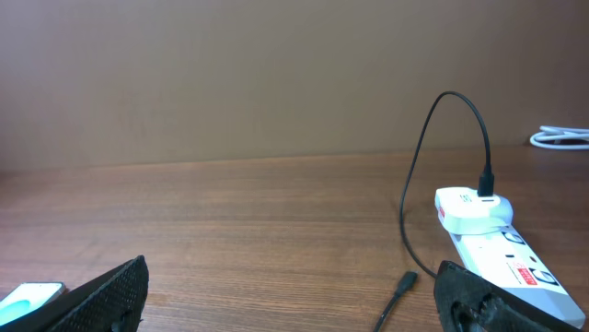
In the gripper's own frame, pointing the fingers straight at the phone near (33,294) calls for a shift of 315 mm left and 221 mm down.
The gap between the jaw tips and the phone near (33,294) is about 428 mm.
